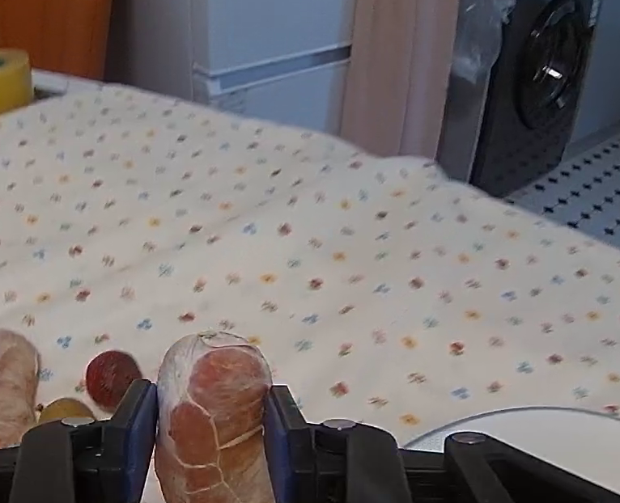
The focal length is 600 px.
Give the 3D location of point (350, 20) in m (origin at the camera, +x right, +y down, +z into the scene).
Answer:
(0.089, -0.447, 1.115)

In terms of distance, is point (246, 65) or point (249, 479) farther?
point (246, 65)

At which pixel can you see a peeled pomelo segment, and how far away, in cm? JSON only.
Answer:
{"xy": [218, 454], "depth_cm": 13.2}

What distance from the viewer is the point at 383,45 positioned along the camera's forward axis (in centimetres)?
113.6

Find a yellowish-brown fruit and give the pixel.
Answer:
(65,412)

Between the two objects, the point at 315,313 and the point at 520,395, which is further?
the point at 315,313

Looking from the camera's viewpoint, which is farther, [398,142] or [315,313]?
[398,142]

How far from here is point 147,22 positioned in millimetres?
1010

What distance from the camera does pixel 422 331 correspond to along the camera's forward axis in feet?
1.013

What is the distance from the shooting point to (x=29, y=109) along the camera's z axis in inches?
17.66

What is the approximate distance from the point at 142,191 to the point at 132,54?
31.62 inches

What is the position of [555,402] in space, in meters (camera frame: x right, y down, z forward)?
(0.124, 0.073, 0.277)

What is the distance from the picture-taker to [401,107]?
47.93 inches

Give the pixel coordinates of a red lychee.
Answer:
[110,378]

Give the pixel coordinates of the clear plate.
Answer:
(602, 430)

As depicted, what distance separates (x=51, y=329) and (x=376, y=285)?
17.5 centimetres

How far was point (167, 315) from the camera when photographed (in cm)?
30.3

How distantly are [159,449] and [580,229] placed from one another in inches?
73.17

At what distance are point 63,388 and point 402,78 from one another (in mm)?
1054

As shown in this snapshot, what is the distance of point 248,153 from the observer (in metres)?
0.449

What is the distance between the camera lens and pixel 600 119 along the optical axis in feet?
7.072
